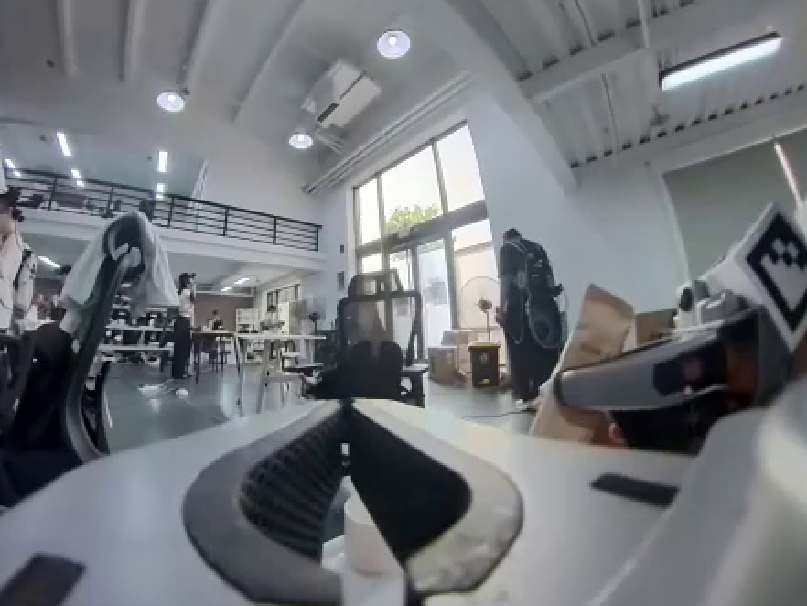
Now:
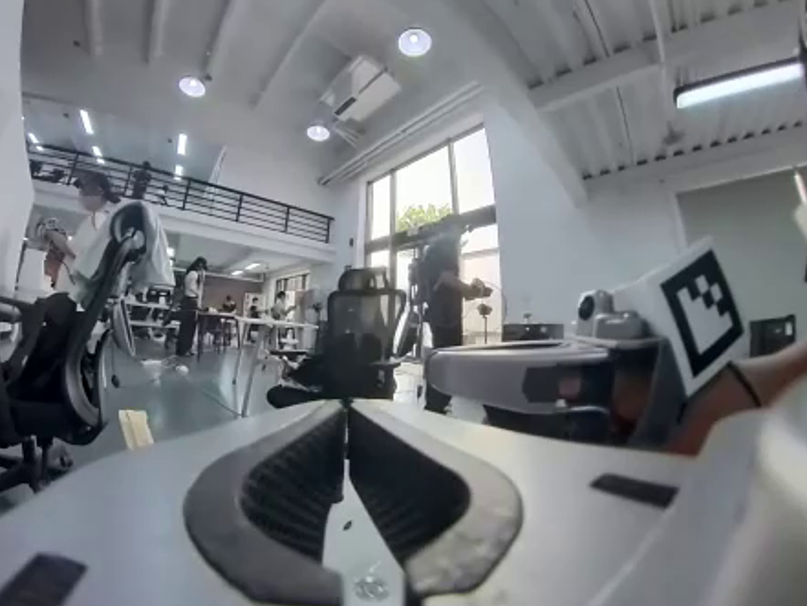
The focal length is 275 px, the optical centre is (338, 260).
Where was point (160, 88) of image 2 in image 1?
[137, 106]
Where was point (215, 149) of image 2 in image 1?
[196, 164]
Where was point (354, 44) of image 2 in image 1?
[331, 50]
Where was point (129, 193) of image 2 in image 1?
[115, 211]
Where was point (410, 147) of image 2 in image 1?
[394, 149]
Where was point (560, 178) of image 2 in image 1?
[550, 168]
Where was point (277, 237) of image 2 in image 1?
[265, 248]
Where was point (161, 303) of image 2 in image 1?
[152, 324]
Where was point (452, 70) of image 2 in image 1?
[433, 69]
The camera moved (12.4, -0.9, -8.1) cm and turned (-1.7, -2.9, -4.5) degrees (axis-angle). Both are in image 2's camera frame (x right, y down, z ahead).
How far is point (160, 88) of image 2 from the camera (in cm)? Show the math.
Same point in image 1: (137, 106)
Lens distortion: too large to triangulate
Depth ≈ 484.8 cm
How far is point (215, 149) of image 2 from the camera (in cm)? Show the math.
Same point in image 1: (196, 164)
Lens distortion: too large to triangulate
Depth ≈ 610.7 cm
